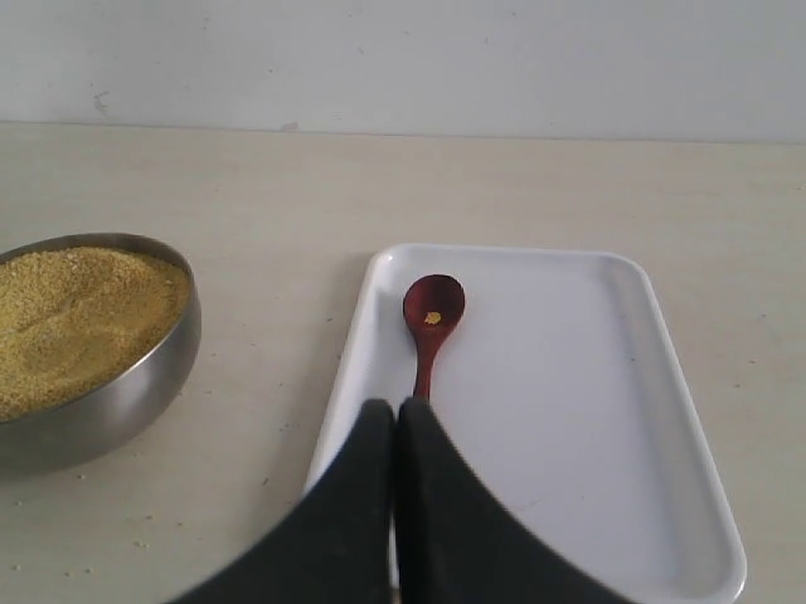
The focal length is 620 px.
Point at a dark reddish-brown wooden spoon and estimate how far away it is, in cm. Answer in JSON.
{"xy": [435, 298], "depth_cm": 42.9}
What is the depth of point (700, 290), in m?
0.45
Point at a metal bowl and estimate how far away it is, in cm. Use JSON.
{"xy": [73, 433], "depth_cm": 27.7}
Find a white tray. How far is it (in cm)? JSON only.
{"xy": [561, 397], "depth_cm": 36.4}
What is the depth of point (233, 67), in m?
0.66
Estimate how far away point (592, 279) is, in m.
0.46
